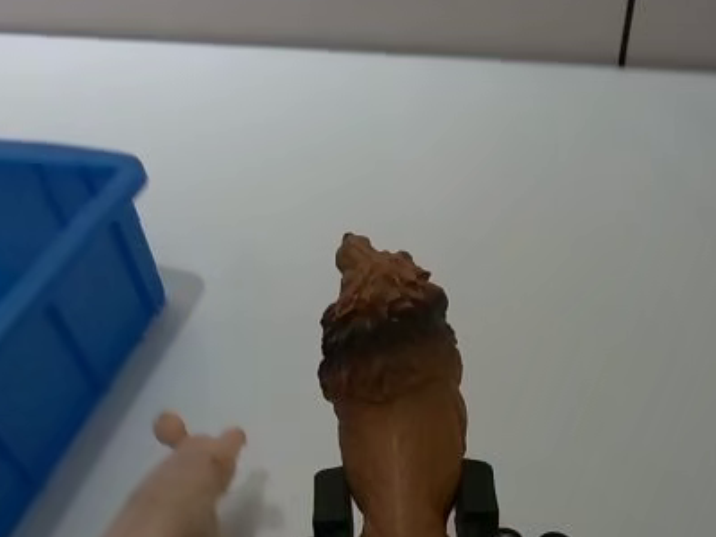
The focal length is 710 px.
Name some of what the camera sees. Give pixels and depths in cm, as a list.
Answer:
- lion (390,381): 15.7 cm

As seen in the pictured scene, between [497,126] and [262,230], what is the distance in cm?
15.4

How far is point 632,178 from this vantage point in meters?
0.367

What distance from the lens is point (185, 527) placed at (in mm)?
200

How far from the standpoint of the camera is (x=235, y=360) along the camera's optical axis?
302 mm

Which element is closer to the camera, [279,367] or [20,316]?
[20,316]

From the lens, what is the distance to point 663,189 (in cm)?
35.8

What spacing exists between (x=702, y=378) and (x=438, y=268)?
123mm

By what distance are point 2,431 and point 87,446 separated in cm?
4.5

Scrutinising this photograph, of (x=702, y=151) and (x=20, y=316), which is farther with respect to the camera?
(x=702, y=151)

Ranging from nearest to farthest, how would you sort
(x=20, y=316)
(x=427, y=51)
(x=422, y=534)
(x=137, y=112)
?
(x=422, y=534), (x=20, y=316), (x=137, y=112), (x=427, y=51)

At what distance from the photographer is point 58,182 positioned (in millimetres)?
309

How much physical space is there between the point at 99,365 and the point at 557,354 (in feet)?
0.610

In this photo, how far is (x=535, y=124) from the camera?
41.4cm

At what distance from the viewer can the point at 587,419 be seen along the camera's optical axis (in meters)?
0.262

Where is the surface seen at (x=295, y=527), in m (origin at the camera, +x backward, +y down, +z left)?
(-0.241, 0.090, 0.022)

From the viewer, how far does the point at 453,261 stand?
0.334 meters

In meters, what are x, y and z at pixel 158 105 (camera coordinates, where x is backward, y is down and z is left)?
(-0.471, -0.106, 0.129)
